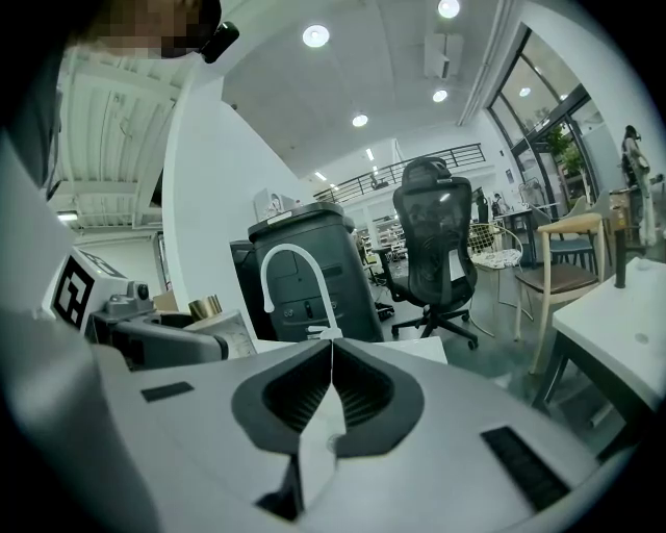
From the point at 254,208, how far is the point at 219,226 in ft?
5.371

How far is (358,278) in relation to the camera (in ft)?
2.520

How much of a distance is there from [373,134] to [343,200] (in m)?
2.657

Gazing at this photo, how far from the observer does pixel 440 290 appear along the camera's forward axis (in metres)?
0.733

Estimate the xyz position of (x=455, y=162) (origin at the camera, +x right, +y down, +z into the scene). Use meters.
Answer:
(4.090, -3.382, 3.934)

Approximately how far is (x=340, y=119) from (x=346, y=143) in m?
0.954

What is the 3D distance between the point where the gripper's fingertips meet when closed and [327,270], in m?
0.617

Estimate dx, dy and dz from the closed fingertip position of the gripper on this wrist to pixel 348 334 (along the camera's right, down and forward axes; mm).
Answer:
(79, 295, 622)

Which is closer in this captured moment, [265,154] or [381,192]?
[265,154]

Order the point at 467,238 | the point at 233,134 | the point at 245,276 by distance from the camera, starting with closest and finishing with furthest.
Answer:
the point at 467,238 < the point at 245,276 < the point at 233,134

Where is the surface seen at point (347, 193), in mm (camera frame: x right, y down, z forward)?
(511, -2630, 5541)

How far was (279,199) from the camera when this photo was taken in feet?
7.047

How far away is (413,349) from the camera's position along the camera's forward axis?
1.120 ft

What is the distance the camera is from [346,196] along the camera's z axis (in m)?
5.488

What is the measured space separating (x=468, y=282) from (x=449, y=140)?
6.373 metres

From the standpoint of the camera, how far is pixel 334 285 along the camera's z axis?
727mm

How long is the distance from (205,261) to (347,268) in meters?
0.616

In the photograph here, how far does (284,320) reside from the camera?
78.8cm

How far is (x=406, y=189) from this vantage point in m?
0.664

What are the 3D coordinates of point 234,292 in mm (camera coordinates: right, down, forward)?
(-436, 126, 623)

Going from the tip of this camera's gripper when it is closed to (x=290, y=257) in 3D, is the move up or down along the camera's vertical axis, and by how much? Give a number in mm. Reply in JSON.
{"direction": "up", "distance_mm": 82}

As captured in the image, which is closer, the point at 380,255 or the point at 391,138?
the point at 380,255

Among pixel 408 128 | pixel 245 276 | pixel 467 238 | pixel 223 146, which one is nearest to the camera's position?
pixel 467 238

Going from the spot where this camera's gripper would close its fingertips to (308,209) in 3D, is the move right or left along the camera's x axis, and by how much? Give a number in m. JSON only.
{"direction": "left", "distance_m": 0.104}

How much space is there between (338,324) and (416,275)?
0.488 metres

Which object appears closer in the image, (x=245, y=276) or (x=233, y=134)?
(x=245, y=276)

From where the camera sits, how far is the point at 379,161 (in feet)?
16.943
